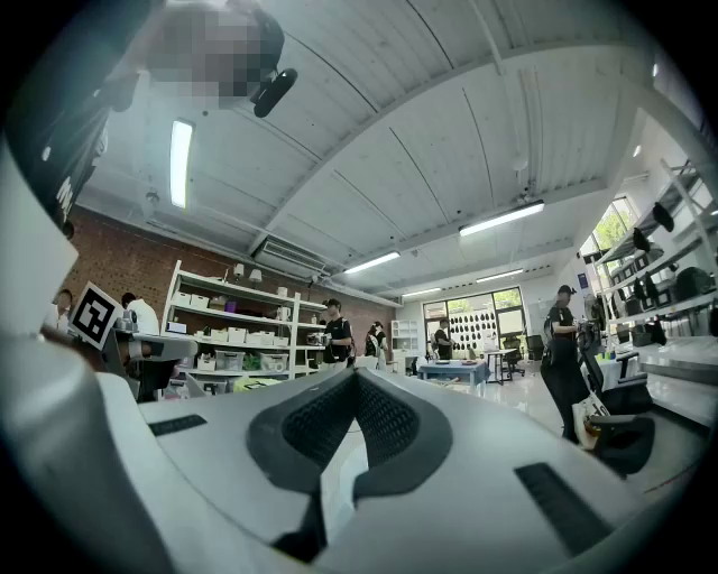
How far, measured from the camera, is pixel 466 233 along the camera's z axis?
6.929 ft

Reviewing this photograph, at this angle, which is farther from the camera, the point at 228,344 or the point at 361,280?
the point at 361,280

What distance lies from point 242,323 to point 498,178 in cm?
458.2

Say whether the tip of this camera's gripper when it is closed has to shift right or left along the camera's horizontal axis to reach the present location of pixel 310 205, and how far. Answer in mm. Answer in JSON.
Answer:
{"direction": "left", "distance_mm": 660}

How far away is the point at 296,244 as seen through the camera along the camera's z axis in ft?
9.372

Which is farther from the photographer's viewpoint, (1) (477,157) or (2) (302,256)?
(2) (302,256)

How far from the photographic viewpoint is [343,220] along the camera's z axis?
8.476 ft

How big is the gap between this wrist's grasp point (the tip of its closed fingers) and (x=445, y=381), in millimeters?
2714

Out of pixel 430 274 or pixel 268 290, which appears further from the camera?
pixel 430 274

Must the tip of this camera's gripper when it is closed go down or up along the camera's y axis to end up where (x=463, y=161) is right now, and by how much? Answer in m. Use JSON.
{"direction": "up", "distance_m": 1.421}

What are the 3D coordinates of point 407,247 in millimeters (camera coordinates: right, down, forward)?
(939, -677, 2992)

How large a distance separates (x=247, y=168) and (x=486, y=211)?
334.7cm

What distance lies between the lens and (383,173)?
1.761 metres

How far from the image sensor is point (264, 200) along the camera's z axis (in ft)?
6.851

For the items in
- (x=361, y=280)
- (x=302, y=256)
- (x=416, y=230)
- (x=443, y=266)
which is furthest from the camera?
(x=361, y=280)

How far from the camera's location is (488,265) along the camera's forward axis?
3.543 metres

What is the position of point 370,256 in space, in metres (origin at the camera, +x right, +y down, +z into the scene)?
(0.304, -0.594, 3.549)

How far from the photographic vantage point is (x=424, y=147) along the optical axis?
55.04 inches

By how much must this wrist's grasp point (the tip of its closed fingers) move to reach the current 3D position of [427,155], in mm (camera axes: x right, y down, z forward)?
(771, -1431, 1369)

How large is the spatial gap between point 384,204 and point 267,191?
1.608 m

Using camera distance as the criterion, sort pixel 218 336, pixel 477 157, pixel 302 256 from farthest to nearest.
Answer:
pixel 302 256 > pixel 218 336 > pixel 477 157

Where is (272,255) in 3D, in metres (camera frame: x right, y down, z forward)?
(-1.587, -0.549, 2.983)

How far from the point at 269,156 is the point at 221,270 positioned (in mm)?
2390

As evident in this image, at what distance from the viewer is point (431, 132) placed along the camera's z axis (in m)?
1.234

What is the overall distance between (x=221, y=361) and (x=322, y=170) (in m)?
2.794

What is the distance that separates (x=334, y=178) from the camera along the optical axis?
1.851m

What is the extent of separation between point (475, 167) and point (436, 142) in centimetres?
59.1
